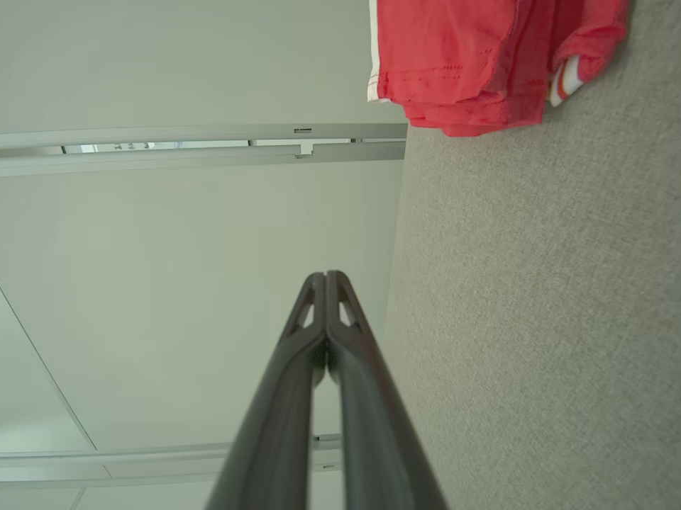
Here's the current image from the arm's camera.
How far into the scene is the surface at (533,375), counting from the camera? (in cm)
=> 21 cm
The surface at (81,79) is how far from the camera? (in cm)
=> 59 cm
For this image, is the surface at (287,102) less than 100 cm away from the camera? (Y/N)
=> Y
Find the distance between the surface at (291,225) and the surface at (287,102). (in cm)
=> 26 cm
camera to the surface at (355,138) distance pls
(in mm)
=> 723 mm
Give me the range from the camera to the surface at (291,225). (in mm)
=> 792 mm
